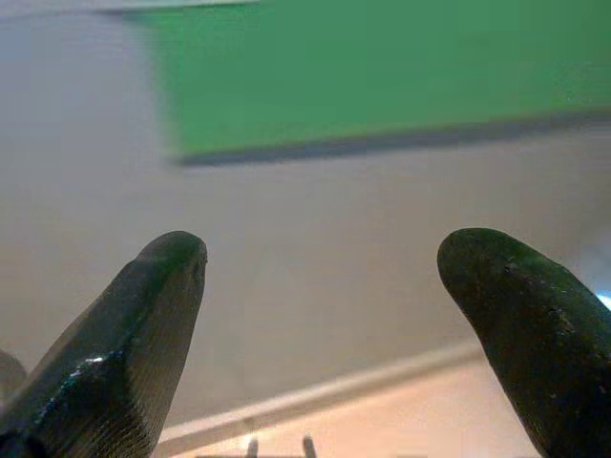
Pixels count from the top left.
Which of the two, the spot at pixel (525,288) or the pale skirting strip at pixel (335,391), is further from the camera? the pale skirting strip at pixel (335,391)
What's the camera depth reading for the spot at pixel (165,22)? 24.8 centimetres
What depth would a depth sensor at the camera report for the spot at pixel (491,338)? 8.1 centimetres
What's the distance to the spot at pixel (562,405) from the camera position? 6.3 centimetres
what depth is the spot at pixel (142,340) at 6.3 centimetres
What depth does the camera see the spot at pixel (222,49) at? 27.3 centimetres
